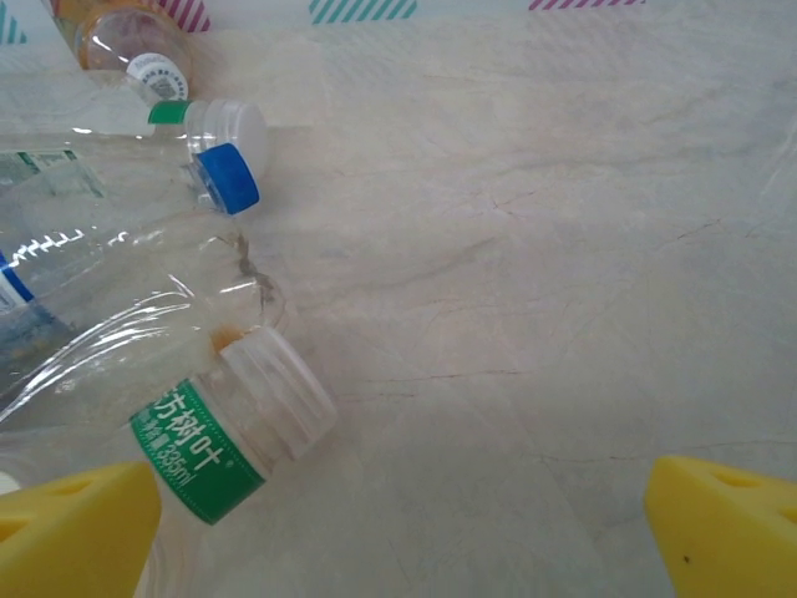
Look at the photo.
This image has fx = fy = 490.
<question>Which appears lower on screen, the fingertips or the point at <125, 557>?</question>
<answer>The point at <125, 557></answer>
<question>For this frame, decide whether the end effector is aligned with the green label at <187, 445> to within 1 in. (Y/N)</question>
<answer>N</answer>
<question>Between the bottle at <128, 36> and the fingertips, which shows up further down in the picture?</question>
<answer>The fingertips</answer>
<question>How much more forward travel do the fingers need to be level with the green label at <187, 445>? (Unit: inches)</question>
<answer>1.1 in</answer>
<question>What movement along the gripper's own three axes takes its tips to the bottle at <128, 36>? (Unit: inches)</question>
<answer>Left: 6.3 in, up: 3.4 in, forward: 10.2 in</answer>
